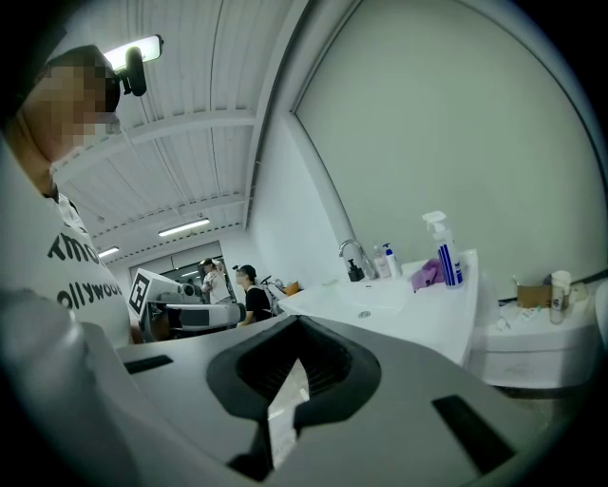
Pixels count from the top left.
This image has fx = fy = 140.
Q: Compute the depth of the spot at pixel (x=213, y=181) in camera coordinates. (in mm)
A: ~2386 mm
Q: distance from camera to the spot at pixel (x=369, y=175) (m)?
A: ~0.855 m
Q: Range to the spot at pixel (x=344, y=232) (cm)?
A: ~109.5 cm
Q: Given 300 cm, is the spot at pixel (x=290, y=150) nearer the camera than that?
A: yes
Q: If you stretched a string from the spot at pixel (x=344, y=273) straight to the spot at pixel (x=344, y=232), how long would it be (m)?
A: ~0.317 m
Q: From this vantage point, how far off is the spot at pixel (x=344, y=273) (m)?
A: ~1.066 m
